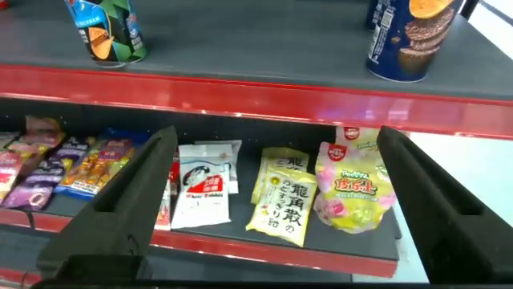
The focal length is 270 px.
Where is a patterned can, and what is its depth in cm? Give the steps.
Position in the image: (412, 27)
Endpoints: (377, 23), (440, 45)
Span in the image = sqrt((440 - 377)^2 + (45 - 23)^2) = 67 px
Physical span: about 6.3 cm
Depth = focal length * physical span / span in the image = 270 * 6.3 / 67 = 25.4 cm
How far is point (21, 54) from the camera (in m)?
0.344
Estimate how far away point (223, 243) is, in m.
0.611
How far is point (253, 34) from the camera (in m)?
0.387
